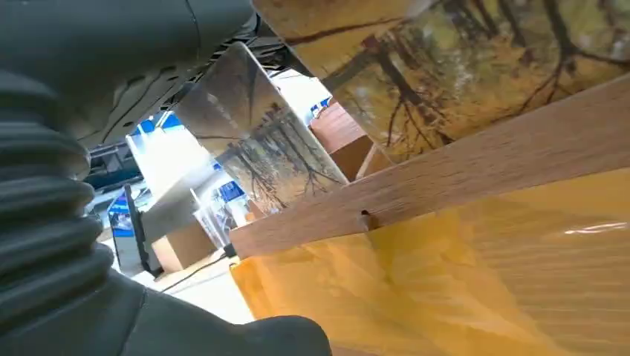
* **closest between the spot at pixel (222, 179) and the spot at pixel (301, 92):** The spot at pixel (301, 92)
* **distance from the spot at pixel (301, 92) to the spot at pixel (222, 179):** 20 in
